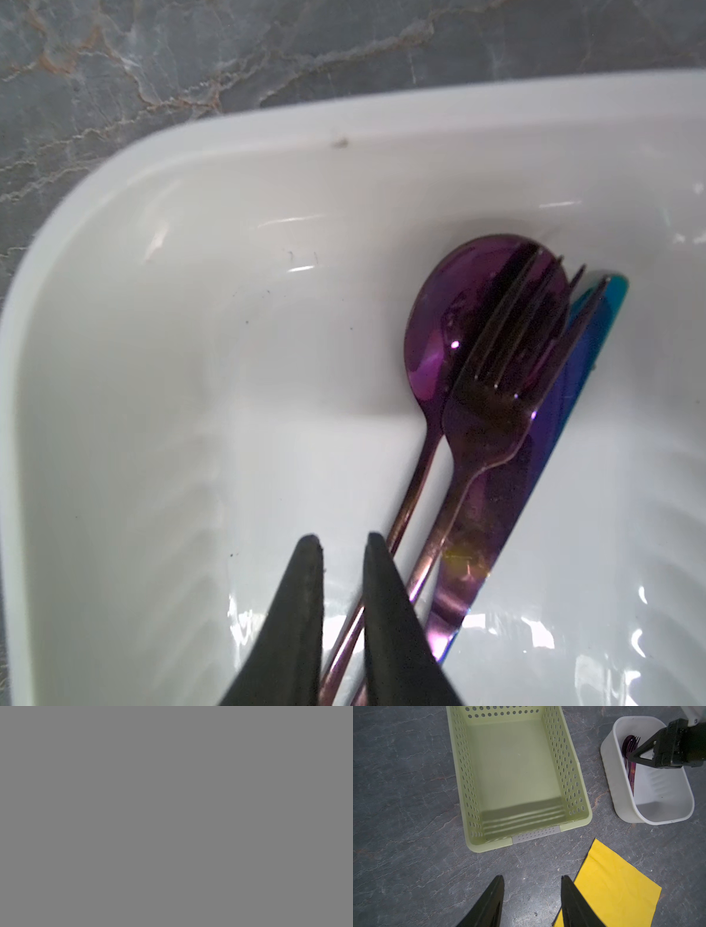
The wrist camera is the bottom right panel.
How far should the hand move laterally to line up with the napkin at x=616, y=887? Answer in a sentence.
The left/right displacement of the napkin at x=616, y=887 relative to the tool tip is 0.196m right.
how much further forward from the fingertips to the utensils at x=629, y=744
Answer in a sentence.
The utensils at x=629, y=744 lie ahead of the gripper tips, along the gripper axis, by 0.317m.
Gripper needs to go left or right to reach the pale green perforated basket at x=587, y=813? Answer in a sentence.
To line up with the pale green perforated basket at x=587, y=813, the gripper must shift right.
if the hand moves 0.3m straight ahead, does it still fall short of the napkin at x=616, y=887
no
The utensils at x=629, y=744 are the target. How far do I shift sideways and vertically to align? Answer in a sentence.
To point right at the utensils at x=629, y=744, I need to shift 0.272m right and 0.093m up.
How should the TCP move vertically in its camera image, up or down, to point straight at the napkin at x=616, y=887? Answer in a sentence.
To aim directly at the napkin at x=616, y=887, the end effector must shift, in its own camera frame, down.
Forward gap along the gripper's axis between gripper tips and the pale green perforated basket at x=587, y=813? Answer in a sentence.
Only counting the approach direction, the pale green perforated basket at x=587, y=813 is forward of the fingertip plane by 0.133m.
